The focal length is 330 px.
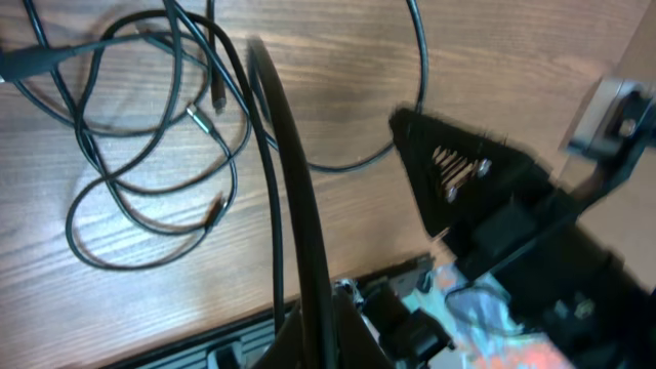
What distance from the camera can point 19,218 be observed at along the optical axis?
0.268 metres

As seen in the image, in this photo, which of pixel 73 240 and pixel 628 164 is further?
pixel 73 240

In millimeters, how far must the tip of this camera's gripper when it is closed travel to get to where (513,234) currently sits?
118

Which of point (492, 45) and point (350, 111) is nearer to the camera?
point (350, 111)

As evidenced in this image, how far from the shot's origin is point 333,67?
1.141 feet

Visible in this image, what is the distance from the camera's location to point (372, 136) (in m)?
0.425

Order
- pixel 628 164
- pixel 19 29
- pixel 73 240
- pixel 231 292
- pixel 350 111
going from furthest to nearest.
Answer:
pixel 231 292 → pixel 350 111 → pixel 73 240 → pixel 19 29 → pixel 628 164

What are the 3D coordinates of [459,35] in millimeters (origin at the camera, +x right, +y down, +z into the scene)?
(164, -189, 416)

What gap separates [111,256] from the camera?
1.060 feet

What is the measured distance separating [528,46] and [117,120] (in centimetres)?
55.1

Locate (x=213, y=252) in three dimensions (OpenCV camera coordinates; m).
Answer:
(-0.134, 0.078, 0.385)

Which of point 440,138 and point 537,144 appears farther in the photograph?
point 537,144

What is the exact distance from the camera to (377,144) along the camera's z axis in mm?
435

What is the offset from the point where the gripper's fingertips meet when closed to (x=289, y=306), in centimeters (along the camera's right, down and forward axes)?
(-5.9, 15.0, 40.6)

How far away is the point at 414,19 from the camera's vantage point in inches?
14.58

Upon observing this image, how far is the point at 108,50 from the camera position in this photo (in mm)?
245

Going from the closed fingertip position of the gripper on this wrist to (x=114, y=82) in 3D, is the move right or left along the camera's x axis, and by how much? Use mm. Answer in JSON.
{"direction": "left", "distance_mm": 166}

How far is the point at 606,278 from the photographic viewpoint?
0.556 ft

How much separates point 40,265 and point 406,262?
0.522 metres

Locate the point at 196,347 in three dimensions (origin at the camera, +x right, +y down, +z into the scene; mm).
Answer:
(-172, 210, 427)

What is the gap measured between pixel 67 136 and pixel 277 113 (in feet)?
0.852

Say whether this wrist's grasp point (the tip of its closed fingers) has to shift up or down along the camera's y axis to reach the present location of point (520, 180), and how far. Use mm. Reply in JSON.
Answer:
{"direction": "up", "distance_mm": 36}

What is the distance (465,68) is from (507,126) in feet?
0.615

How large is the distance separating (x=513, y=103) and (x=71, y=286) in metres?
0.645

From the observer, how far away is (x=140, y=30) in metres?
0.249

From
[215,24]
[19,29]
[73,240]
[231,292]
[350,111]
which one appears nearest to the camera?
[19,29]

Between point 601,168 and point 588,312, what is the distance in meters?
0.075
